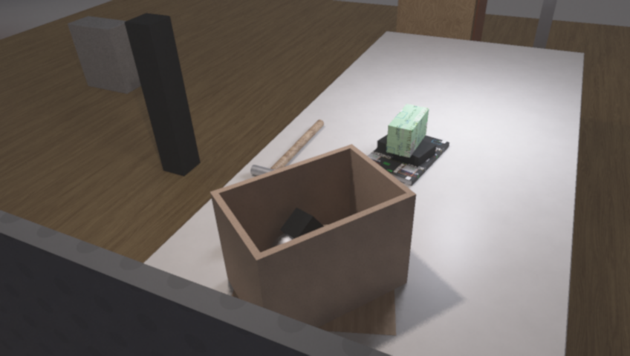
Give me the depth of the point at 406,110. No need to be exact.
1279 millimetres from the camera.
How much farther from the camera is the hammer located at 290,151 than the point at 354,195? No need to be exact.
Roughly 321 millimetres.
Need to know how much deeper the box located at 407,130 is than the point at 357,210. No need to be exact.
185 millimetres, approximately.
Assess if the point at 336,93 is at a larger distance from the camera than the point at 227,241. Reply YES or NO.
YES
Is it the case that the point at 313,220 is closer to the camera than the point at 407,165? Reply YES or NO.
YES
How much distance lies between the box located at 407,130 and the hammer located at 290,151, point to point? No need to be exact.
Looks like 326 millimetres.
